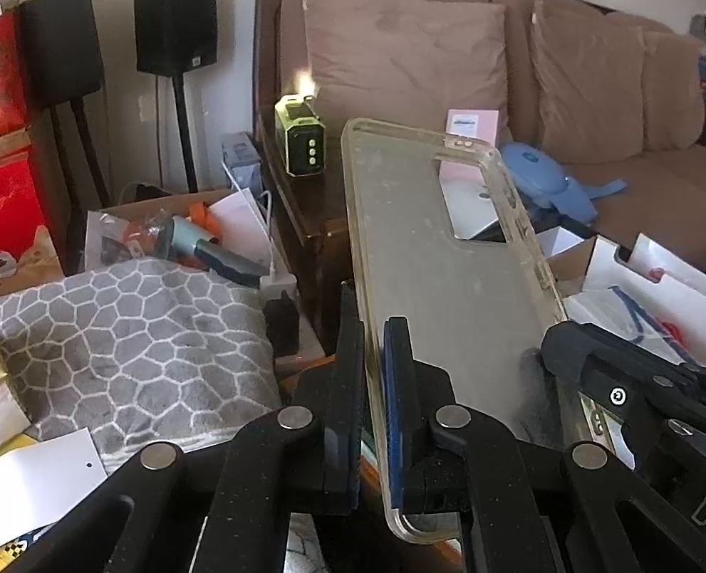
the brown sofa at (660,159) to the grey patterned blanket at (126,330) straight line:
1650 mm
deeper of the spot at pixel (625,16) and the spot at pixel (268,421):
the spot at pixel (625,16)
the grey patterned blanket at (126,330) depth (from camera):
354 mm
distance from camera to the brown sofa at (660,159):
1252 mm
